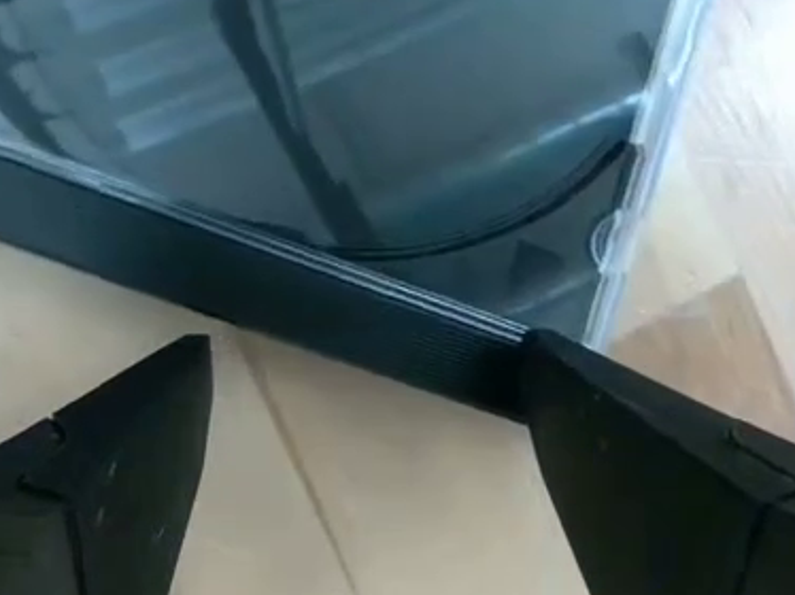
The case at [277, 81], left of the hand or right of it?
Left
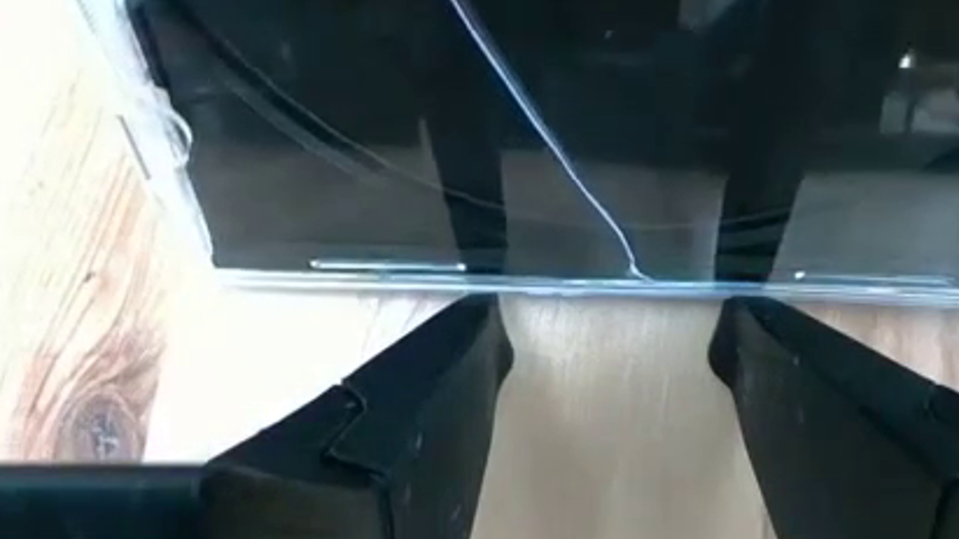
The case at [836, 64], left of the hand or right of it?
Right
